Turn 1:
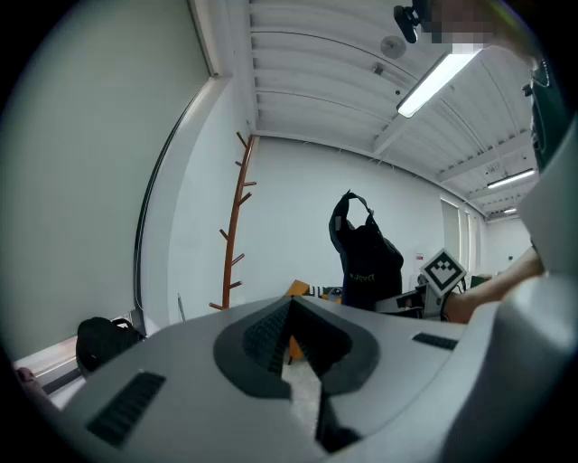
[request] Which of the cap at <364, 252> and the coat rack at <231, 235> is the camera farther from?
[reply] That would be the coat rack.
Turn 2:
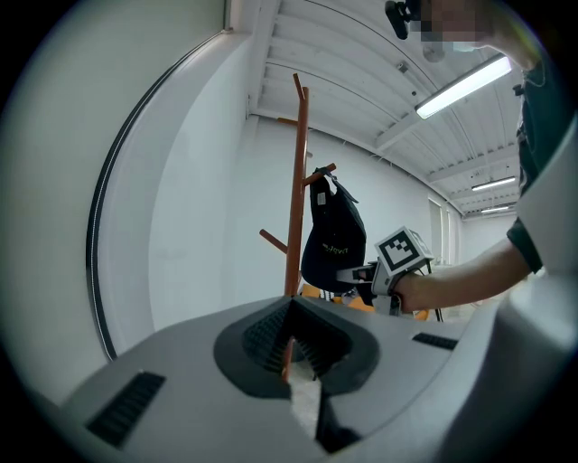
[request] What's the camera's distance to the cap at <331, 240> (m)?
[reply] Its depth is about 0.31 metres.
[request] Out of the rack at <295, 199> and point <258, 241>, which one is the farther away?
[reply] That would be point <258, 241>.
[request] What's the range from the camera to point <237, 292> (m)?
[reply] I'd estimate 1.23 metres.
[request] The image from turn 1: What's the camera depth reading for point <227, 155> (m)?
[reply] It's roughly 1.13 metres from the lens.
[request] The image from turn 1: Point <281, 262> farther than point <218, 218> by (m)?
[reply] Depth difference is 0.45 metres.
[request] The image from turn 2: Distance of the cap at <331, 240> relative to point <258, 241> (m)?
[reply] Close to 1.09 metres.
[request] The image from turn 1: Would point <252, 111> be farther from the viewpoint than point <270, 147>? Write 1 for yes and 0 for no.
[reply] 0
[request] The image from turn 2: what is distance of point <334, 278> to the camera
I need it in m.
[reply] It's roughly 0.31 metres from the lens.
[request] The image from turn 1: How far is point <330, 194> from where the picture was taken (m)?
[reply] It's roughly 1.74 metres from the lens.
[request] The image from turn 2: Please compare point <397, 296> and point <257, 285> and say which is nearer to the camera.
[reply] Should be point <397, 296>.
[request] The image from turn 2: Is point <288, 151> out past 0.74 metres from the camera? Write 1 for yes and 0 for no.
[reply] 1
